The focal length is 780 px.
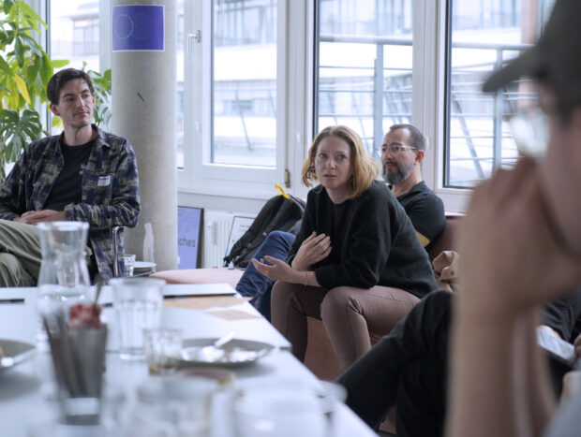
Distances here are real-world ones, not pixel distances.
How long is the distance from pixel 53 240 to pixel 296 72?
4057 mm

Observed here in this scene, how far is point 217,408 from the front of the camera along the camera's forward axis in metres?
0.95

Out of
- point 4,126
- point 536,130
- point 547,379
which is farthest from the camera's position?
point 4,126

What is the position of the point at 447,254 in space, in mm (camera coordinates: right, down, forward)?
(651, 148, 3221)

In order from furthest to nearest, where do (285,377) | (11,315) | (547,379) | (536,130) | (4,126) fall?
(4,126), (11,315), (285,377), (547,379), (536,130)

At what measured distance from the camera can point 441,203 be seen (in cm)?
371

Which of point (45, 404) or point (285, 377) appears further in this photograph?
point (285, 377)

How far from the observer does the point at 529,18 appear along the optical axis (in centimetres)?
402

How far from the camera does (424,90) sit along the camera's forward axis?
452cm

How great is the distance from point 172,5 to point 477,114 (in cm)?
202

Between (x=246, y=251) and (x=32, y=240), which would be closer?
(x=32, y=240)

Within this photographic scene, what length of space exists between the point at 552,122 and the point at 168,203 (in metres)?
4.47

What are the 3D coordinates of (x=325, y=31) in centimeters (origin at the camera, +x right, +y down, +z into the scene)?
(23, -123, 509)

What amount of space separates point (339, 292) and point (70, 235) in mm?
1776

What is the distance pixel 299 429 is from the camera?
70 centimetres

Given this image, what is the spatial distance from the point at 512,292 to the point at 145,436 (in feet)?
1.23

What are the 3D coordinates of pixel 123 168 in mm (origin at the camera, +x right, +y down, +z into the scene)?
(-788, -234, 3654)

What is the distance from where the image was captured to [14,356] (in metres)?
1.34

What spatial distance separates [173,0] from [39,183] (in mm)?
1800

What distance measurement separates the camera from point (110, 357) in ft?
4.24

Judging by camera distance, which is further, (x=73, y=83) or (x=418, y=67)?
(x=418, y=67)

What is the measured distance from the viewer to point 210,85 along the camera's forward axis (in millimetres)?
5828

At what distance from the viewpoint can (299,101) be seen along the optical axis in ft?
17.1
